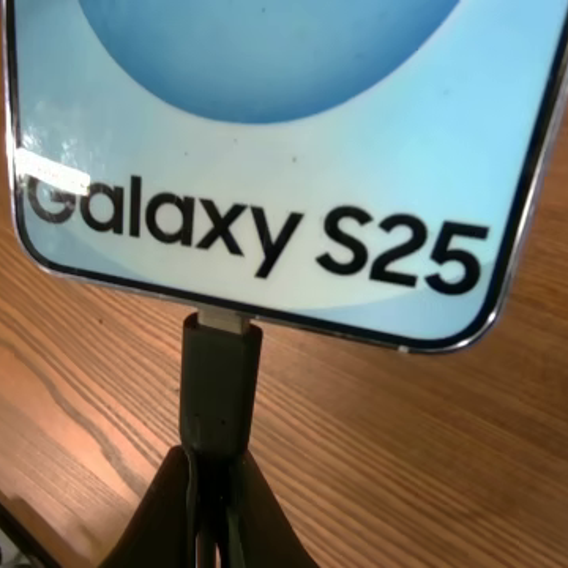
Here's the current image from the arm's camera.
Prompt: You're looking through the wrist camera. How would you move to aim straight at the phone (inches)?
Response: 0.3 inches to the right / 2.3 inches up

